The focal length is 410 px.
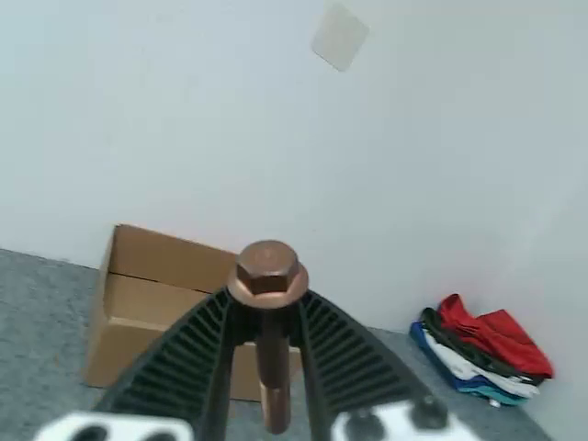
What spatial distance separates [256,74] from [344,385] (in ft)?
1.509

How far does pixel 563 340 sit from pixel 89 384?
0.695 meters

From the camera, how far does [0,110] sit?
416mm

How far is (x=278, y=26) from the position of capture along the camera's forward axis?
18.94 inches

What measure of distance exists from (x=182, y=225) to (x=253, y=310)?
44.1 cm

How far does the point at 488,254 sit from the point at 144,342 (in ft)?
2.100

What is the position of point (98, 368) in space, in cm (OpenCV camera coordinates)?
(-15.7, 11.9, 33.6)

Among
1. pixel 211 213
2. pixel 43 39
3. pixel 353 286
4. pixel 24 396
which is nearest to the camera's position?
pixel 24 396

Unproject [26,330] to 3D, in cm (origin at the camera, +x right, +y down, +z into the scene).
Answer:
(-23.3, 9.6, 36.3)

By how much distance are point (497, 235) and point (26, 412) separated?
2.400 feet

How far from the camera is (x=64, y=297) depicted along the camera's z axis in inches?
16.77

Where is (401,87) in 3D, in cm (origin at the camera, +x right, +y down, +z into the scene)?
(14.9, -18.2, 56.8)

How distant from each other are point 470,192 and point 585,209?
0.658 feet

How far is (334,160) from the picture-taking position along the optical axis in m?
0.577

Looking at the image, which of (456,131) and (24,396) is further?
(456,131)

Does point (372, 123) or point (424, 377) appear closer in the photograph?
point (372, 123)

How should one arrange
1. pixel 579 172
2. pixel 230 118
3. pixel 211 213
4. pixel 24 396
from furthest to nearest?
pixel 579 172 > pixel 211 213 > pixel 230 118 > pixel 24 396

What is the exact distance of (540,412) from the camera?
0.676 m

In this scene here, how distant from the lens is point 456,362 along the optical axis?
65.3 centimetres

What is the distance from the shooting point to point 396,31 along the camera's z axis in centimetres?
53.3

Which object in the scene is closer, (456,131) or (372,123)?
(372,123)

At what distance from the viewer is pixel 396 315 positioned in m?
0.743

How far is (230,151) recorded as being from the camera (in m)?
0.520
